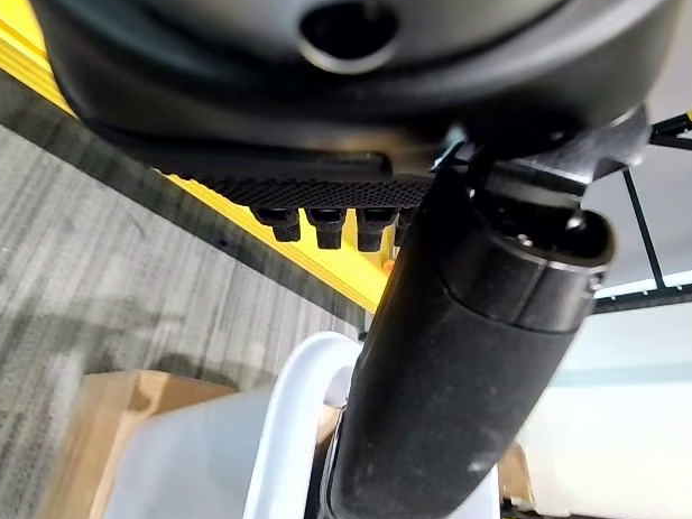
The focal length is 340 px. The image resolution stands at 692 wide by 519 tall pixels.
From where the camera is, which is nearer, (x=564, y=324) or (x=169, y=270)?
(x=564, y=324)

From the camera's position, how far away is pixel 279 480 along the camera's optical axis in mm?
183

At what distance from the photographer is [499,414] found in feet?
0.231

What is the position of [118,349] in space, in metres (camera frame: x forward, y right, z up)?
(0.533, -0.352, -0.140)

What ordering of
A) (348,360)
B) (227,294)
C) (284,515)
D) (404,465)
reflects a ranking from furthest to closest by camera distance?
(227,294) > (348,360) > (284,515) > (404,465)

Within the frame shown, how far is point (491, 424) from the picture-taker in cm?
7.2

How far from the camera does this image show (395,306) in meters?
0.073

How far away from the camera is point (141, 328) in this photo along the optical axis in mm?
565

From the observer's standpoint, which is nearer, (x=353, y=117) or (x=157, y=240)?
(x=353, y=117)

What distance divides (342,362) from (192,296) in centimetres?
50.4

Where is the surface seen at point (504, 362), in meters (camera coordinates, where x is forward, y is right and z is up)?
(0.065, 0.031, -0.020)

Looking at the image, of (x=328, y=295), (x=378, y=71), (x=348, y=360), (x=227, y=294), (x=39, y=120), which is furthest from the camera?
(x=328, y=295)

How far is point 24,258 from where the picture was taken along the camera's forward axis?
47.8cm

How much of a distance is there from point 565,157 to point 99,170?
0.695 metres

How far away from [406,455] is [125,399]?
0.455m

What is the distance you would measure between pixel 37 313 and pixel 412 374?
0.594 meters

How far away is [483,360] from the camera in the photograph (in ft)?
0.214

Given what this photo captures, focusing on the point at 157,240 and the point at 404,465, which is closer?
the point at 404,465

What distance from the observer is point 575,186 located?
0.189 ft

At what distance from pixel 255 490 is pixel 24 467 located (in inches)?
17.56

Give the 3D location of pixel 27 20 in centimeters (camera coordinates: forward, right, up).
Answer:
(39.0, -35.5, 26.6)

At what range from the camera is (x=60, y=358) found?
0.479m
